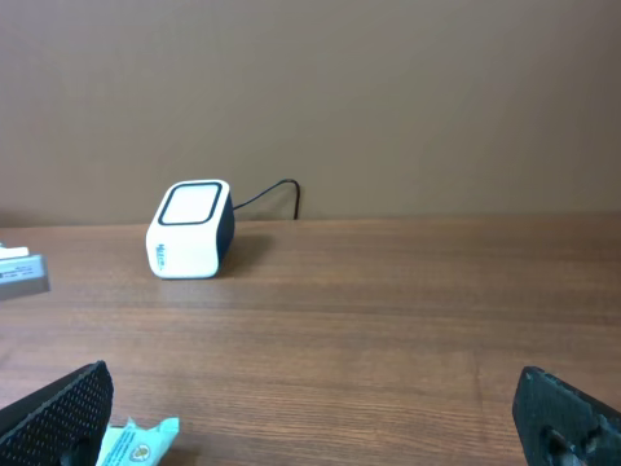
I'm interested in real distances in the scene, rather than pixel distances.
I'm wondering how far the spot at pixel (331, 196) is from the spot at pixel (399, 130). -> About 13.6 centimetres, straight-line.
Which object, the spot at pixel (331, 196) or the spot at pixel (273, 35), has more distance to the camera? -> That's the spot at pixel (331, 196).
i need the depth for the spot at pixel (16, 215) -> 73.4 centimetres from the camera.
